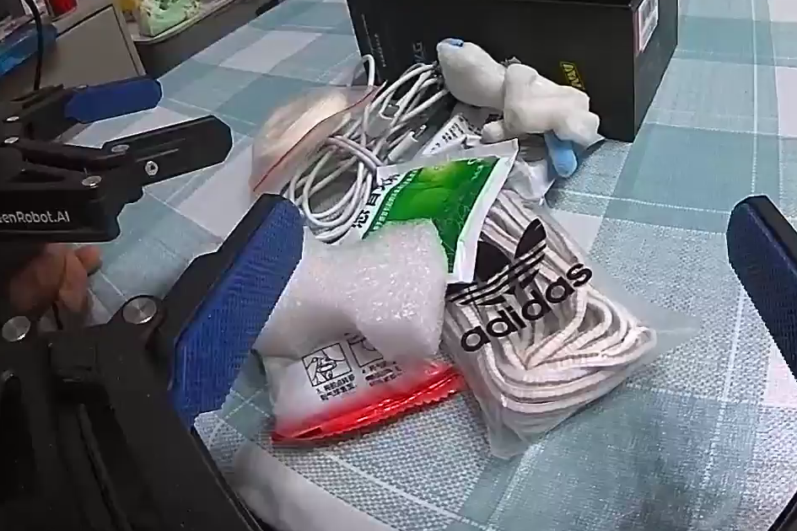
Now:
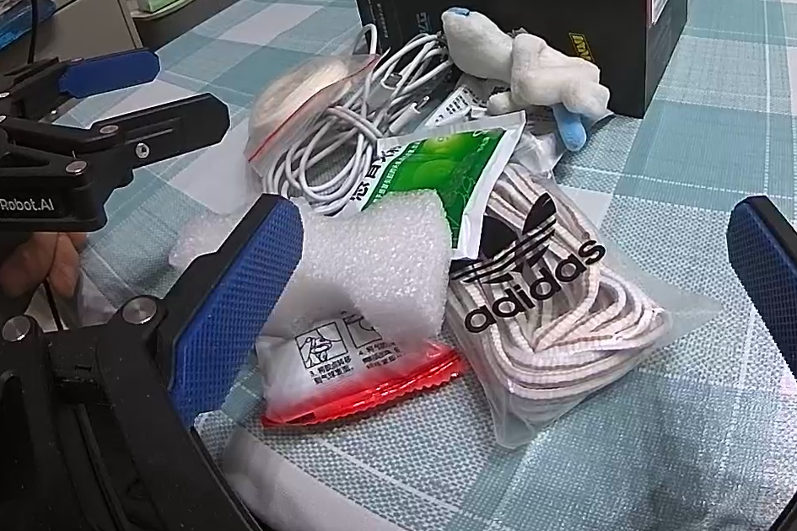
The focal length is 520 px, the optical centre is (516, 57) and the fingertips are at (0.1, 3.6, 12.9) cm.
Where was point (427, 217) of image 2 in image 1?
[423, 245]
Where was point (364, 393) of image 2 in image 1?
[367, 408]
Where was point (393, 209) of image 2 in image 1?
[391, 237]
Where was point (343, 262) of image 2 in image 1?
[345, 287]
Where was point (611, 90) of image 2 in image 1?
[600, 117]
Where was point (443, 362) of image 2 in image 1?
[441, 380]
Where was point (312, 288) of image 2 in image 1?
[316, 311]
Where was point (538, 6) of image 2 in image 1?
[529, 35]
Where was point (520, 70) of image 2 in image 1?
[512, 100]
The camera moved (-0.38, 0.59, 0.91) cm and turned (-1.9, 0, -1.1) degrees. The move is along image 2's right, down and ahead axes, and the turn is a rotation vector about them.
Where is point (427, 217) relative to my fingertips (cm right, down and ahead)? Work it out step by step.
In image 1: (423, 245)
Lens distortion: small
Without the rotation = (423, 245) rotated by (1.9, 0, 1.1) degrees = (421, 224)
Shift in y = 224 − 217 = 7 px, too small to triangulate
Estimated depth ≈ 13.5 cm
Right of the camera ≈ -2.4 cm
Down from the camera ≈ 4.4 cm
Offset = (right, down, depth) − fingertips = (-2.4, 4.4, 13.5) − (0.1, 3.6, 12.9) = (-2.5, 0.8, 0.6) cm
Between the fingers? maybe
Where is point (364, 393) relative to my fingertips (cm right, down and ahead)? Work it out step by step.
In image 1: (367, 408)
Lens distortion: too large to triangulate
Estimated depth ≈ 12.4 cm
Right of the camera ≈ -4.4 cm
Down from the camera ≈ 9.8 cm
Offset = (right, down, depth) − fingertips = (-4.4, 9.8, 12.4) − (0.1, 3.6, 12.9) = (-4.5, 6.2, -0.5) cm
Between the fingers? no
